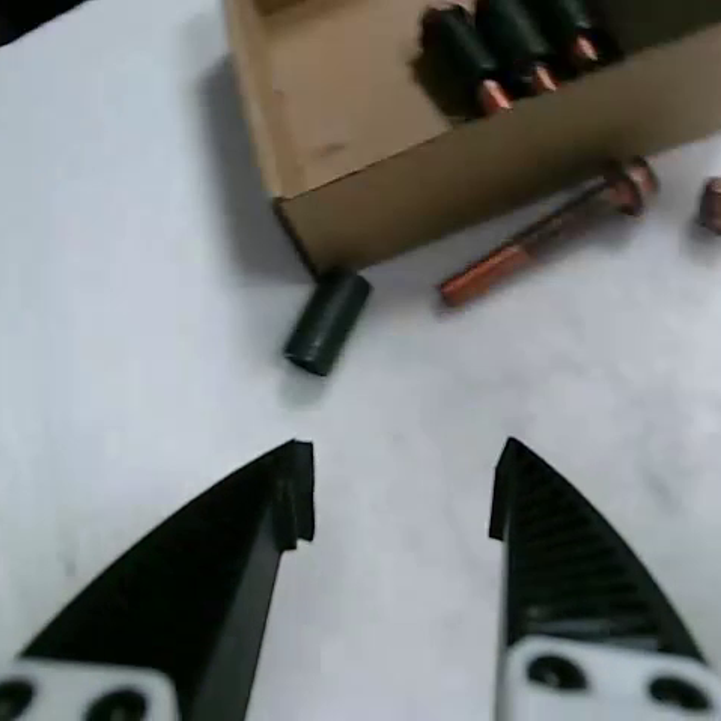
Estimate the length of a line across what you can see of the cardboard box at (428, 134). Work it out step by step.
Actual size ≈ 14.8 cm
Opposite edges: (253, 134), (706, 134)
Size in pixels = 706 - 253 = 453 px
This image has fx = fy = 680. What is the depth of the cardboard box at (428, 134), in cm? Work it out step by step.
Depth = focal length × actual size / size in pixels = 680 × 14.8 / 453 = 22.2 cm
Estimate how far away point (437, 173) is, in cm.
21.4
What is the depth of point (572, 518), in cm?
10.9
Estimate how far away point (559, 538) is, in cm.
10.4
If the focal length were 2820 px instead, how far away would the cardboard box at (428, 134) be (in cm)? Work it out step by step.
Depth = focal length × actual size / size in pixels = 2820 × 14.8 / 453 = 92.1 cm
